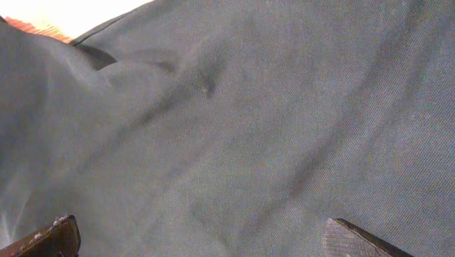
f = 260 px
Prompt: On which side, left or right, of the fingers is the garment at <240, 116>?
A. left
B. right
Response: B.

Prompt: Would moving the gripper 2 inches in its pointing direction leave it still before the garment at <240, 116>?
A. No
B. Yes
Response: B.

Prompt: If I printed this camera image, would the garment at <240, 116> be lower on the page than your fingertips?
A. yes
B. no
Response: B.

